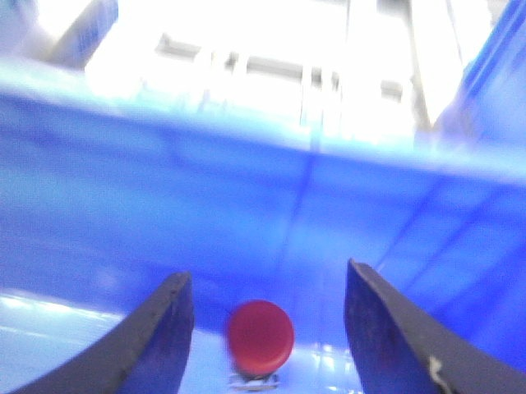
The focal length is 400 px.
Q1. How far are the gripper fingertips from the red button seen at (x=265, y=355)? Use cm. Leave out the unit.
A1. 14.5

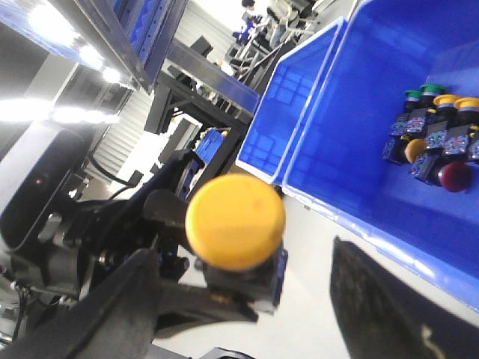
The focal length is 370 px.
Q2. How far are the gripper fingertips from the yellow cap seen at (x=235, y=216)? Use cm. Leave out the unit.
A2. 2.7

